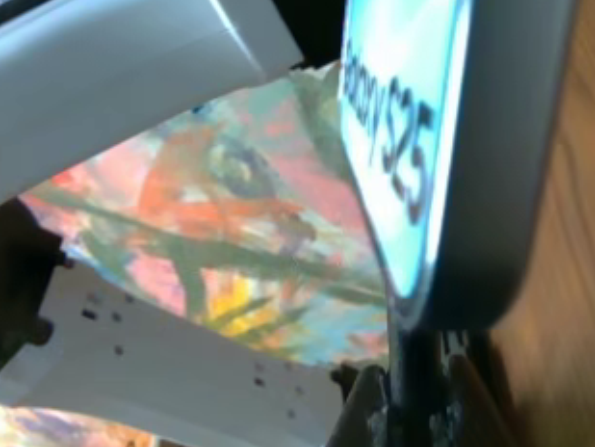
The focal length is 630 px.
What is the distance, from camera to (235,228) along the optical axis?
3.748ft

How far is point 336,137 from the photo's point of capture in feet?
3.23

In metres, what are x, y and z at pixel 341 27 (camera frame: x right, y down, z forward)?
(0.015, -0.068, 0.213)

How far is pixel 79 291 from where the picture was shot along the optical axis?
1.124 feet

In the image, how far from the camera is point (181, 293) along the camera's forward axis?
1290mm

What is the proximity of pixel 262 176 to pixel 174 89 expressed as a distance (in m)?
0.82

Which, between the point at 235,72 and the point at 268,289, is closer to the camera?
the point at 235,72

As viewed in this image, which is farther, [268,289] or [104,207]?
[268,289]

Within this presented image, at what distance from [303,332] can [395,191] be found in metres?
1.34

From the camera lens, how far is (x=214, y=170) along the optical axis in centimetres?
104.1

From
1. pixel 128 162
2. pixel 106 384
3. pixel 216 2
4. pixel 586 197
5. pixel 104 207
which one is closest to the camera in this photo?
pixel 216 2

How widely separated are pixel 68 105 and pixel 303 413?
0.779ft

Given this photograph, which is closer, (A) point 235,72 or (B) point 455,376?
(B) point 455,376

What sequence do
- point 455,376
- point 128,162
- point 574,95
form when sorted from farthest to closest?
point 128,162 > point 574,95 > point 455,376

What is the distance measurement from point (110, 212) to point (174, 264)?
0.540 ft

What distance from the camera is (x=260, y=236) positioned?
115.8 cm

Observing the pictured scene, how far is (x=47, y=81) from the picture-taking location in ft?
0.76

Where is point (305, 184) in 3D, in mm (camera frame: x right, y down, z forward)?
(16, -67, 1058)

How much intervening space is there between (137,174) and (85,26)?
856 millimetres

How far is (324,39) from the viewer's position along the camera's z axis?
8.51 inches

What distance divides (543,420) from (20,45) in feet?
1.36

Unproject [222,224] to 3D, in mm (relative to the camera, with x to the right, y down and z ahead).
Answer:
(-127, 0, 1139)

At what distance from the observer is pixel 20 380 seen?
1.033 feet
